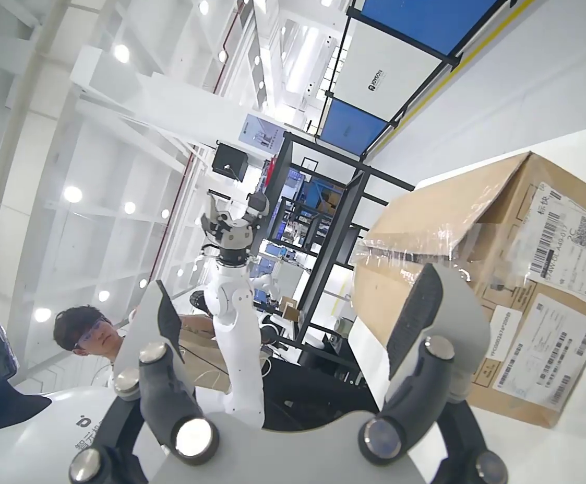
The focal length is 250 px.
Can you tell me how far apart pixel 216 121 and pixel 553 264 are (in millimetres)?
4374

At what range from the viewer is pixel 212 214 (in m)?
0.48

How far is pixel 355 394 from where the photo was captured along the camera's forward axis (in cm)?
103.0

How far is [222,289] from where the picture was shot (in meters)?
0.54

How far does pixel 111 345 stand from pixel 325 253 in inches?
40.02

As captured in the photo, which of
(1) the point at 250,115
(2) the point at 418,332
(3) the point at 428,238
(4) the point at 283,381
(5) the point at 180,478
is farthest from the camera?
(1) the point at 250,115

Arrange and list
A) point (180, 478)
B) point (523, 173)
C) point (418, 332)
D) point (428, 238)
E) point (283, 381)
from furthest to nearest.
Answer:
point (283, 381), point (428, 238), point (523, 173), point (418, 332), point (180, 478)

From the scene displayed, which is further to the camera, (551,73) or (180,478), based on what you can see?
(551,73)

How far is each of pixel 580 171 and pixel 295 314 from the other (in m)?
1.05

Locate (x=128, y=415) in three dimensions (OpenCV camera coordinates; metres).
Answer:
(-0.047, 0.049, 0.069)

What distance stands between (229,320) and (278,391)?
59.0cm

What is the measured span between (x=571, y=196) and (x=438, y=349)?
265 millimetres

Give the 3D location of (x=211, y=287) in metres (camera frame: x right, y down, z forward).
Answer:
(-0.179, 0.102, 0.557)

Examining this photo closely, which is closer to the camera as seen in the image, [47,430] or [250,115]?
[47,430]

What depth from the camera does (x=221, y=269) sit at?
21.14 inches

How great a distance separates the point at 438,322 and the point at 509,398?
255 mm

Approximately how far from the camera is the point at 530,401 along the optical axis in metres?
0.22

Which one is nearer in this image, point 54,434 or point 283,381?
point 54,434

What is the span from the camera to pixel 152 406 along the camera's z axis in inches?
2.46

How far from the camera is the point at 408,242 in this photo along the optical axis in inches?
13.37

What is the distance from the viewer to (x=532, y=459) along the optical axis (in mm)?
227

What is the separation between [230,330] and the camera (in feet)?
1.76

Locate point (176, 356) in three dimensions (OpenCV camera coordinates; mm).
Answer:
(-37, 37, 80)
